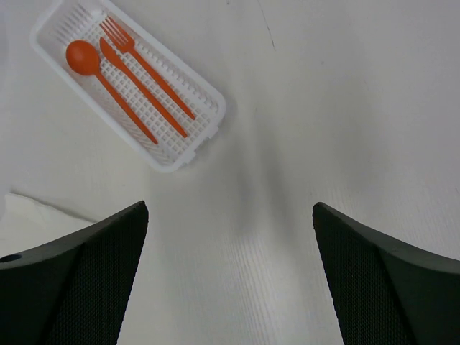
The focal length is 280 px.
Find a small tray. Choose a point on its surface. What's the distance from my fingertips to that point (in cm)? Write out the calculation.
Where the fingertips would meet: pixel (231, 206), depth ≈ 14.9 cm
Small tray: pixel (70, 21), depth ≈ 37.0 cm
Ahead = object depth − fingertip depth = 37.0 − 14.9 = 22.1 cm
Right of the fingertips ≈ -21.5 cm
Down from the fingertips ≈ -22.1 cm
Distance = √(ahead² + right² + down²) = √(22.1² + (-21.5)² + (-22.1)²) = 37.9 cm
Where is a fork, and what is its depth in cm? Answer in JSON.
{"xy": [118, 36], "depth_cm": 36.2}
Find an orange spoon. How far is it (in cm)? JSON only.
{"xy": [82, 57], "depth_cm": 35.5}
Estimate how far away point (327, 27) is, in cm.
31.3
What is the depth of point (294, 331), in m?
0.29
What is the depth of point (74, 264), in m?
0.08
